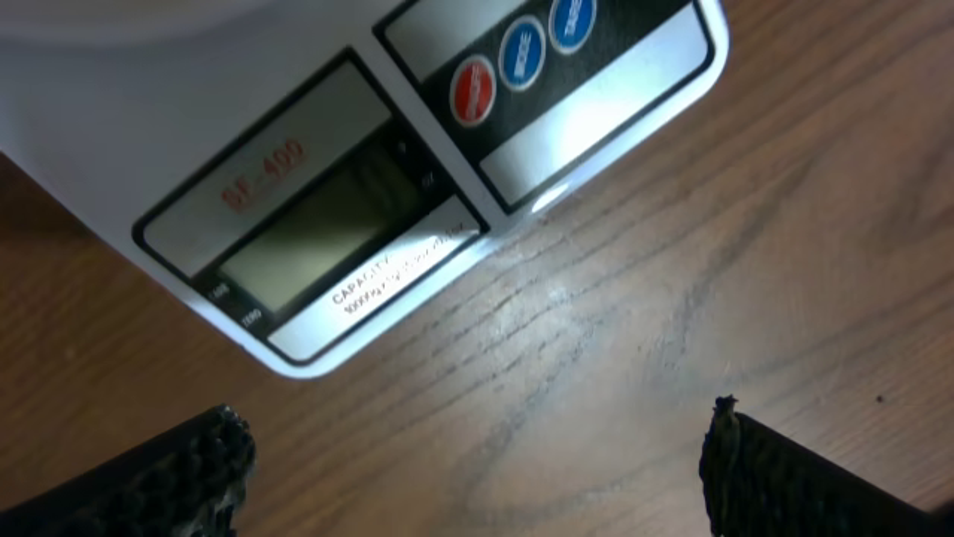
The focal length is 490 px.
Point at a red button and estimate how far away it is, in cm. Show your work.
Location: (474, 79)
Edge pixels: (473, 57), (473, 126)
Apparent size = 126 - 57 = 69 px
Physical size: about 1.5 cm
Distance = focal length * physical size / apparent size = 490 * 1.5 / 69 = 10.7 cm
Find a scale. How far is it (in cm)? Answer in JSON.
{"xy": [306, 154], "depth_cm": 11.3}
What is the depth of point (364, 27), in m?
0.104
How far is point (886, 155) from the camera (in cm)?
15.8
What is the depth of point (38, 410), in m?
0.146
